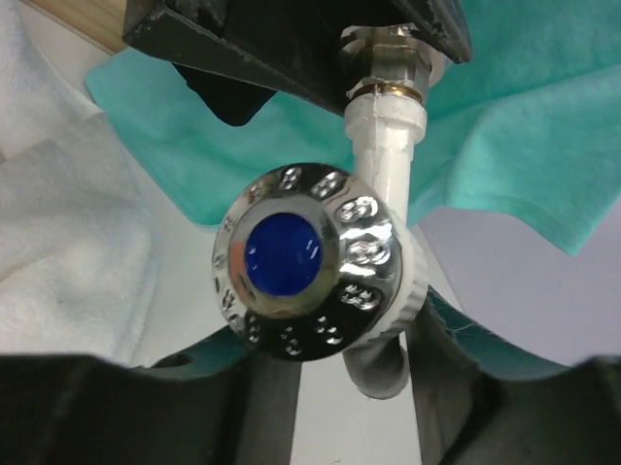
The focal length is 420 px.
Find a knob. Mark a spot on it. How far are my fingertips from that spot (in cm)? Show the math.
Where the fingertips would meet: pixel (354, 280), depth ≈ 15.0 cm
Knob: pixel (319, 263), depth ≈ 8.3 cm
Ahead = object depth − fingertip depth = 8.3 − 15.0 = -6.7 cm
Right of the fingertips ≈ -0.6 cm
Down from the fingertips ≈ -1.1 cm
Distance = √(ahead² + right² + down²) = √((-6.7)² + (-0.6)² + (-1.1)²) = 6.8 cm
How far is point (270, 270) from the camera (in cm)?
8.3
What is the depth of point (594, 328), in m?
0.66
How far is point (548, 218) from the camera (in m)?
0.31
